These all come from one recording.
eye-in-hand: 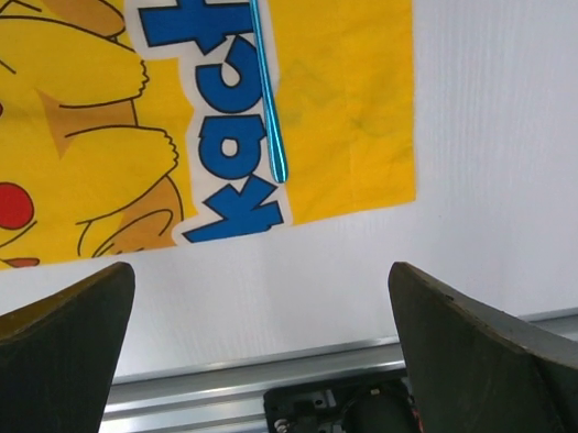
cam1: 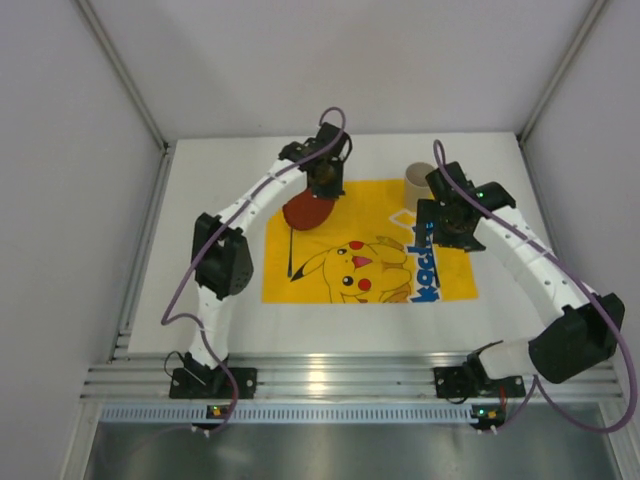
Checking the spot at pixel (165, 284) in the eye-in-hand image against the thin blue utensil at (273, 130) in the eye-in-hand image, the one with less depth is the thin blue utensil at (273, 130) in the eye-in-hand image.
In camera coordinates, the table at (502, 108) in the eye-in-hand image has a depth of 11.7 inches.
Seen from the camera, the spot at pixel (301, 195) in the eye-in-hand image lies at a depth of 12.1 inches.
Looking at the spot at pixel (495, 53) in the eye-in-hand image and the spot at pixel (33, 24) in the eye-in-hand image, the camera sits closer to the spot at pixel (33, 24) in the eye-in-hand image.
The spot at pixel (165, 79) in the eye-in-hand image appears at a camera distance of 10.3 inches.
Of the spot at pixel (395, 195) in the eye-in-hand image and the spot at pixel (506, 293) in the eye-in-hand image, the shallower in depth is the spot at pixel (395, 195) in the eye-in-hand image.
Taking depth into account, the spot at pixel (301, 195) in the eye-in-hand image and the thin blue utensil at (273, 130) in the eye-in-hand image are 2.0 inches apart.
